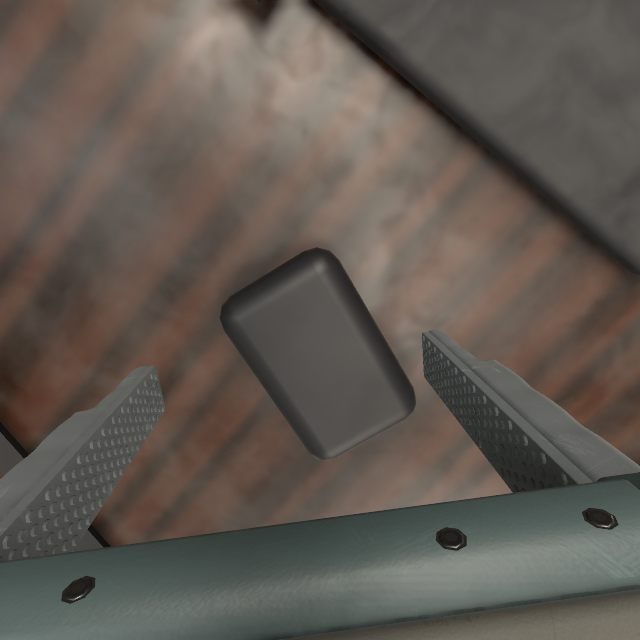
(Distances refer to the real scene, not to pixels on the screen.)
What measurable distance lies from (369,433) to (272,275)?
12.7 centimetres

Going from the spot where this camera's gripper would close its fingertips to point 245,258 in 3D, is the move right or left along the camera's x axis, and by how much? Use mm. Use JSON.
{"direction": "left", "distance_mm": 38}

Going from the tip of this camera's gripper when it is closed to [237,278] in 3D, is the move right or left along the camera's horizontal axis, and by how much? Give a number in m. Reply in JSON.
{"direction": "left", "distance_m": 0.044}

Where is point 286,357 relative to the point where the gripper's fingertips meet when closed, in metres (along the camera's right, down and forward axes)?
(-0.008, -0.001, 0.065)

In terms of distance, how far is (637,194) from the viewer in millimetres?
270

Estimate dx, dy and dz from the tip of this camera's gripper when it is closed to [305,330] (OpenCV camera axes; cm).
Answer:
(0.4, -1.8, 6.1)

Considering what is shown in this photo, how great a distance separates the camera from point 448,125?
0.895 ft

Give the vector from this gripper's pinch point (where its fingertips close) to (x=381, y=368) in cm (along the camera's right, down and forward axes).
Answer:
(5.4, 0.7, 7.2)

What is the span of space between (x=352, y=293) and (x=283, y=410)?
0.304 ft

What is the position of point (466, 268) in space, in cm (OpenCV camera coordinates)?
(10.4, -3.7, 29.8)

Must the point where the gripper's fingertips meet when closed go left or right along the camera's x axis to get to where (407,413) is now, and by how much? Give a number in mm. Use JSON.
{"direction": "right", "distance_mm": 74}

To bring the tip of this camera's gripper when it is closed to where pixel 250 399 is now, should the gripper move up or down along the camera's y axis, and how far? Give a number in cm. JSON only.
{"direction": "down", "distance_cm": 3.4}

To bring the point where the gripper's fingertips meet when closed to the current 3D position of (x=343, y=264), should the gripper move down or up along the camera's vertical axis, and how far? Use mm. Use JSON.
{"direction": "up", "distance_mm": 64}

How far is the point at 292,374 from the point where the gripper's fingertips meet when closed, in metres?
0.070

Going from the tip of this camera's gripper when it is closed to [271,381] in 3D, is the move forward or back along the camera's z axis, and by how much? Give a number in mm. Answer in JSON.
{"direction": "forward", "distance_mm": 71}

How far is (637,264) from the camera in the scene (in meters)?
0.285

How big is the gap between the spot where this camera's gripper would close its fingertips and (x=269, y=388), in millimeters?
80

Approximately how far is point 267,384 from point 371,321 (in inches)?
3.18

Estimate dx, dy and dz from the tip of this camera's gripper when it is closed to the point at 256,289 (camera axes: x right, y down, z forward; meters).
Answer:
(-0.027, -0.044, 0.059)

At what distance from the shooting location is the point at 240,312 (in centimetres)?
26.4
